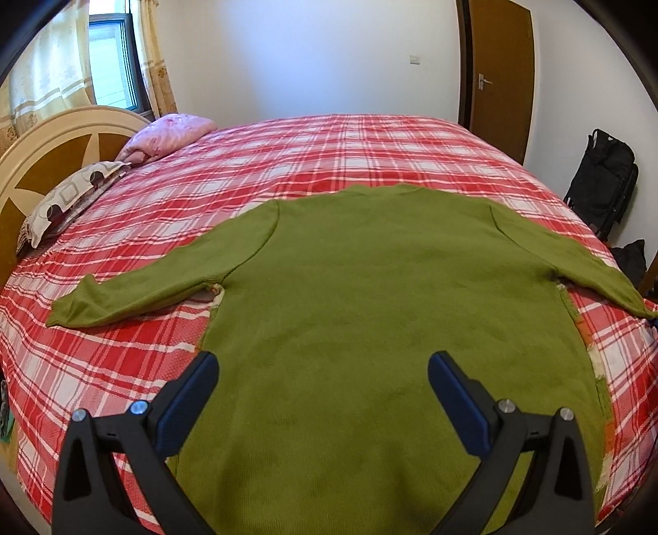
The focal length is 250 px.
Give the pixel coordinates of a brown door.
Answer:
[502, 74]

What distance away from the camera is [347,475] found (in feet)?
0.42

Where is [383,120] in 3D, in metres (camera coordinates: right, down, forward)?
(0.248, -0.705, 0.910)

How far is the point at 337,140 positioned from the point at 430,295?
62.8 cm

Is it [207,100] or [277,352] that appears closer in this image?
[277,352]

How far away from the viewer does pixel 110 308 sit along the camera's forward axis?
24.2cm

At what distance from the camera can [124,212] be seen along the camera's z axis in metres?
0.49

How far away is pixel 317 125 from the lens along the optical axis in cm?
88.7

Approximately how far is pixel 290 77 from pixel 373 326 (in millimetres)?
2148

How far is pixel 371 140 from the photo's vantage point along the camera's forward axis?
2.174ft

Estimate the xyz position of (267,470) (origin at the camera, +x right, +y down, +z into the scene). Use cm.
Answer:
(-3.8, 12.2, 13.3)

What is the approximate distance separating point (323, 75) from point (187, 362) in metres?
2.16

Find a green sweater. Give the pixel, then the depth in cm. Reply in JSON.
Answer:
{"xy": [370, 288], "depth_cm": 23.4}

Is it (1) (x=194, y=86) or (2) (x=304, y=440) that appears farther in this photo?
(1) (x=194, y=86)

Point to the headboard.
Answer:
[49,165]

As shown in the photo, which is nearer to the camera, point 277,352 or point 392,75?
point 277,352

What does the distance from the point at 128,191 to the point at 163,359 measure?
0.76 m

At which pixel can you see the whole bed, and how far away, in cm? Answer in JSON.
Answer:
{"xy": [288, 144], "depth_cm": 67.9}

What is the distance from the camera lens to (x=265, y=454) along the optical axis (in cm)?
14.1

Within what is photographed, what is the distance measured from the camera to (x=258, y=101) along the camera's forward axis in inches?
64.54

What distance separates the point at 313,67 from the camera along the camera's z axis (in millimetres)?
1455
